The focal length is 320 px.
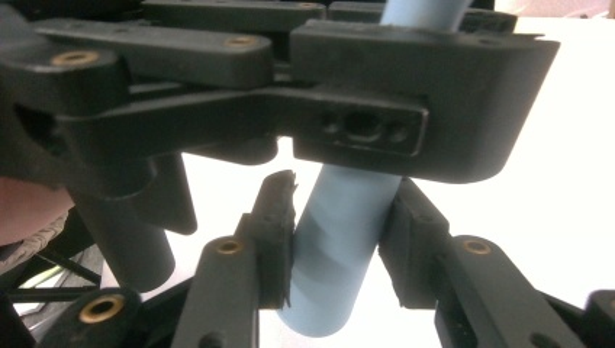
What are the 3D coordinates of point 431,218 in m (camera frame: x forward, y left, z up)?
(0.082, -0.032, -0.012)

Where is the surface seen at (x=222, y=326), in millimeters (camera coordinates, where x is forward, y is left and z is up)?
(60, 16, -29)

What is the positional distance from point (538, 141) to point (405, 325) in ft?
0.593

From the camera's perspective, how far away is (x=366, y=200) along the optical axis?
0.088 m

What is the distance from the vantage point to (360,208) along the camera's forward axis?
0.290ft

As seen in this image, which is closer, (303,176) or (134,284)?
(134,284)

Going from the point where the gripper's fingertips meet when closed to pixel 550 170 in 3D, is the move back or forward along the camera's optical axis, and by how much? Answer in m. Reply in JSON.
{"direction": "forward", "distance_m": 0.106}

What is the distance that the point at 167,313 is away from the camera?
0.076 metres

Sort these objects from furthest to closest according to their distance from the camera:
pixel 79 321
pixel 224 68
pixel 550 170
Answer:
pixel 550 170 → pixel 79 321 → pixel 224 68

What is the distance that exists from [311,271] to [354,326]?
0.098 metres

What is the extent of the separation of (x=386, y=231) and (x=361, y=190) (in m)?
0.027

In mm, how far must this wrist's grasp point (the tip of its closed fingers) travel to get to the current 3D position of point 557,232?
158

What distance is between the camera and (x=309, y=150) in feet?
0.217

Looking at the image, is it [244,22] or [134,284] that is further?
[134,284]

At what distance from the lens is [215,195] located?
30.9 centimetres

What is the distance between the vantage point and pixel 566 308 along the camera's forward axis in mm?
72

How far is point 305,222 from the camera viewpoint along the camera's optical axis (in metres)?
0.098

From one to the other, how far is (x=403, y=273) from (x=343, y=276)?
0.067 ft

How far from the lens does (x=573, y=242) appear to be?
17.6 centimetres

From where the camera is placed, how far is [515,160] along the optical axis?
23.5cm

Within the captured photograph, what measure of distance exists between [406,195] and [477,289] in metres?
0.033

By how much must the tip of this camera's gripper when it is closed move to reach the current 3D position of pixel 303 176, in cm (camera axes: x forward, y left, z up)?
(18.5, 1.2, 0.4)

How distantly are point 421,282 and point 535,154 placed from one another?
0.679 ft

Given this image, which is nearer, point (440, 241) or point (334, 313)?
point (440, 241)

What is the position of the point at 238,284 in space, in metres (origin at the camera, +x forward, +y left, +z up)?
(0.070, 0.015, -0.025)

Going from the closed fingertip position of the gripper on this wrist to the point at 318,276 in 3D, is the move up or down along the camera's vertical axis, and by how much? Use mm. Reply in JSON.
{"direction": "down", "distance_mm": 26}

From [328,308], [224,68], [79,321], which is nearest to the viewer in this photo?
[224,68]
